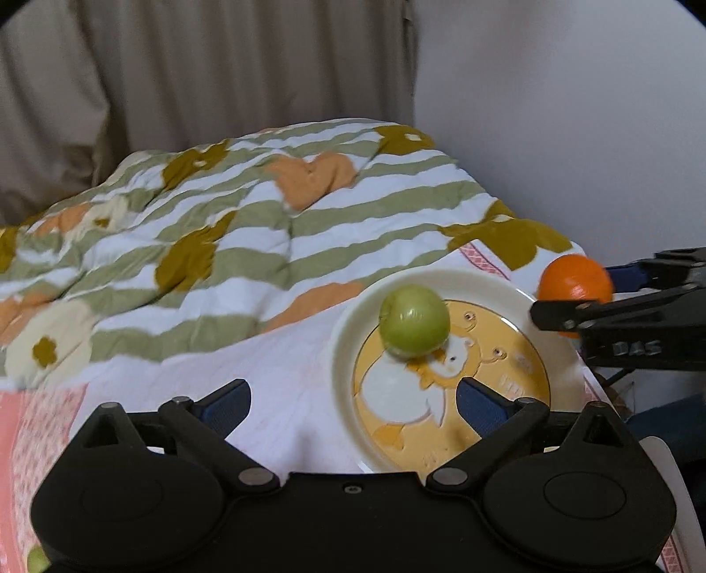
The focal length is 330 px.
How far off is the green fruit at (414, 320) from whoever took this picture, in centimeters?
The green fruit at (414, 320) sits 23.0 centimeters from the camera.
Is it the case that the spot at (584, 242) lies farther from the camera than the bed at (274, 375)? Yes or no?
yes
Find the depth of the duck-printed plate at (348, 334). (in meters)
Along the camera's viewing axis, the duck-printed plate at (348, 334) is 0.247 meters out.
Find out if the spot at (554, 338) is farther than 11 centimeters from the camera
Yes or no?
yes
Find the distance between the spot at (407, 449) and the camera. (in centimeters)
Looking through the camera, the spot at (407, 449) is about 21.3 centimeters away.
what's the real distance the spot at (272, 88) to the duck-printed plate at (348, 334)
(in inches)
The straight-line distance between the spot at (272, 88) and the duck-printed plate at (348, 334) is 45.9 inches.
